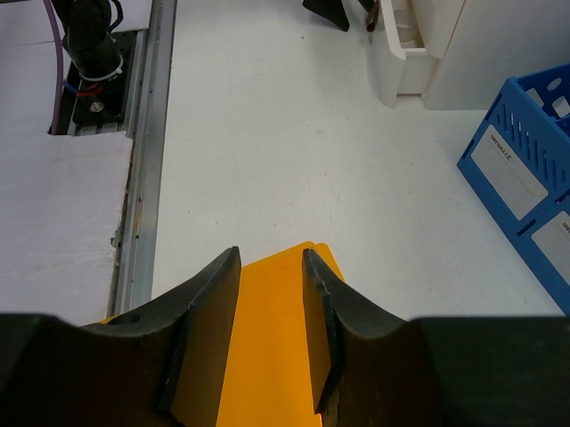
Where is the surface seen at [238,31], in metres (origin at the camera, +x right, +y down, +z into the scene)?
(-0.077, -0.307, 0.567)

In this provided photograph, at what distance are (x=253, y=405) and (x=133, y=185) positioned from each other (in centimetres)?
29.2

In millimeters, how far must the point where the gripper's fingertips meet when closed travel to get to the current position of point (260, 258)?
223

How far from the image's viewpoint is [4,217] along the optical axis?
415 mm

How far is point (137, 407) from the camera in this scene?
56 millimetres

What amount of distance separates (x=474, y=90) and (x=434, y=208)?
168mm

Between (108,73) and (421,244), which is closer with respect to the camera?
(421,244)

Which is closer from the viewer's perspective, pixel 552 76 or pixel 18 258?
pixel 552 76

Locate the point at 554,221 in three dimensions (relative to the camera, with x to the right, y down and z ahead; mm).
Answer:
(235, 3, 301)

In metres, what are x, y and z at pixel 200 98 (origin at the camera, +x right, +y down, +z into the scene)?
(-0.120, -0.172, 0.495)

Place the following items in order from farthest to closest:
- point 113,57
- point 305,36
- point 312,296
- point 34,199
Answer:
point 305,36
point 113,57
point 34,199
point 312,296

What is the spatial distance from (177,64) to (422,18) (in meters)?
0.35

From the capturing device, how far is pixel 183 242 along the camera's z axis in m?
0.39

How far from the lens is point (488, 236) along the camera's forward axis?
0.37 meters

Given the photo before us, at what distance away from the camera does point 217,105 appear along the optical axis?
48.6 cm

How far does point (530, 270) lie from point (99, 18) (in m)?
0.58

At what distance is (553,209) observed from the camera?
29.8cm

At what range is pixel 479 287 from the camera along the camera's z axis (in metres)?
0.34

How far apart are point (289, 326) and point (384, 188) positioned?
0.626ft

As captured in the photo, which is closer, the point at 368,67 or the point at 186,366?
the point at 186,366

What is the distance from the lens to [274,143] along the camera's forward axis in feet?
1.46

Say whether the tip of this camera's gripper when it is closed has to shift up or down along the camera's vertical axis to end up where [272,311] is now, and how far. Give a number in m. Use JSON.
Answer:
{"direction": "down", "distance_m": 0.074}

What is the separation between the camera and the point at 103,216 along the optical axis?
405mm

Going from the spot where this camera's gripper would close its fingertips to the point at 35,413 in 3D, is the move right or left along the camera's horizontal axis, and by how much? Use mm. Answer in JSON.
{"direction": "left", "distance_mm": 18}

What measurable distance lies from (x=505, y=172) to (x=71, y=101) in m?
0.57

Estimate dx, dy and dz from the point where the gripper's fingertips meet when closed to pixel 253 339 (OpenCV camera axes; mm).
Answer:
(-24, 97, 178)

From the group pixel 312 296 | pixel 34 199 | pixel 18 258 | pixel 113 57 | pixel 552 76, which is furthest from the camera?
pixel 113 57
